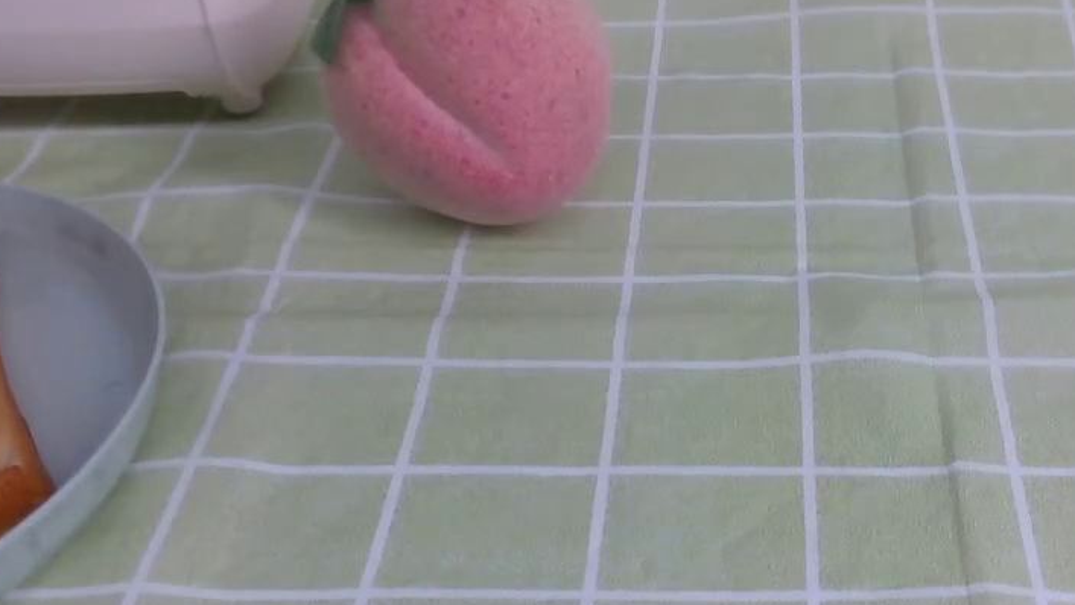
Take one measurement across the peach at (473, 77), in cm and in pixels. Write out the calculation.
Actual span ≈ 7.6 cm
Edge pixels: (344, 142), (598, 15)
Span in pixels = √((598 − 344)² + (142 − 15)²) = 284 px
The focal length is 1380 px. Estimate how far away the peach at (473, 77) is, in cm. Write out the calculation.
Distance = focal length × actual span / span in pixels = 1380 × 7.6 / 284 = 36.9 cm
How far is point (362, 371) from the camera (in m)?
0.347
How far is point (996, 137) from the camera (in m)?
0.423
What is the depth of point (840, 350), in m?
0.348
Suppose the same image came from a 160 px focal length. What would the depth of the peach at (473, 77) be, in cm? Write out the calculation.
Distance = focal length × actual span / span in pixels = 160 × 7.6 / 284 = 4.3 cm
